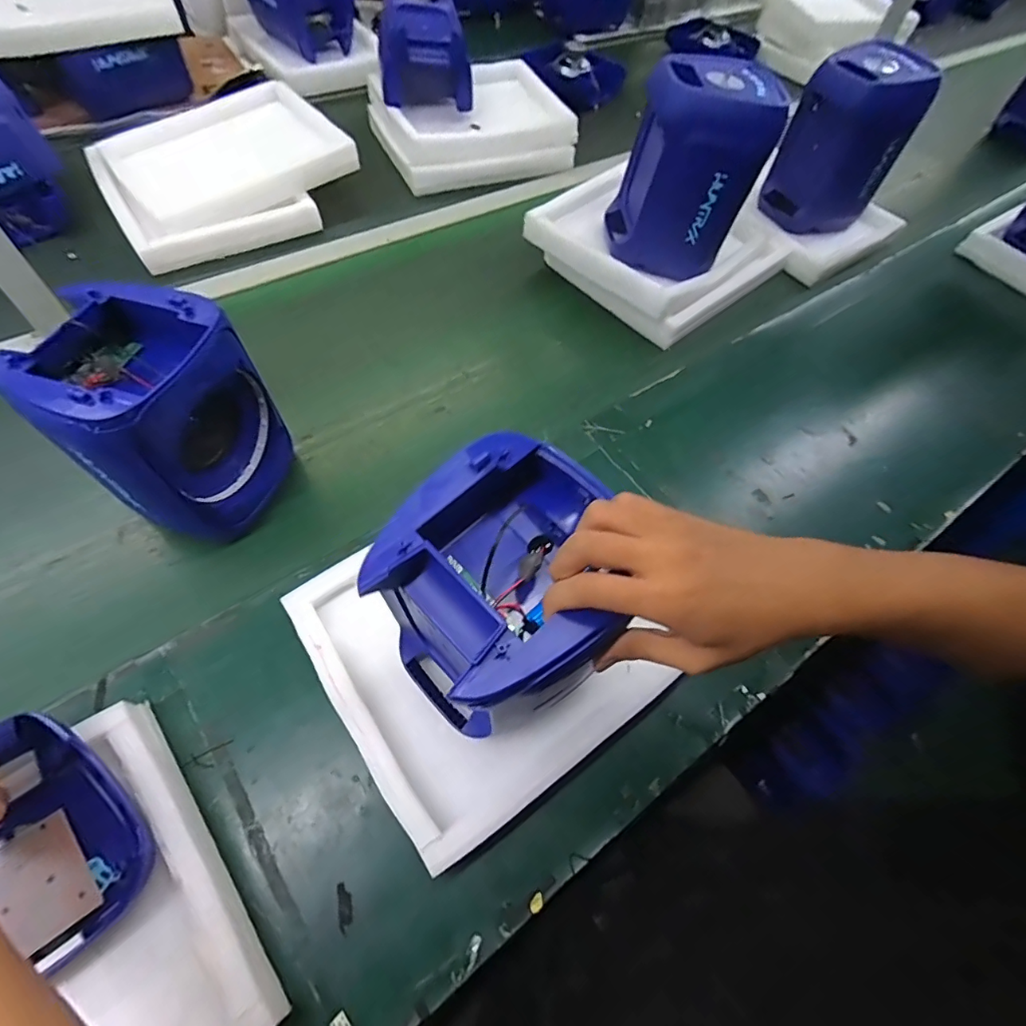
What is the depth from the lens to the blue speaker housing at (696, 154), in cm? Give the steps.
Edges: (732, 57), (660, 277)
Actual span across the line of sight ≈ 34.8 cm
Span in the image = √((732 - 660)² + (277 - 57)²) = 231 px
Focal length ≈ 510 px
Depth = focal length · actual span / span in the image = 510 · 34.8 / 231 = 76.8 cm
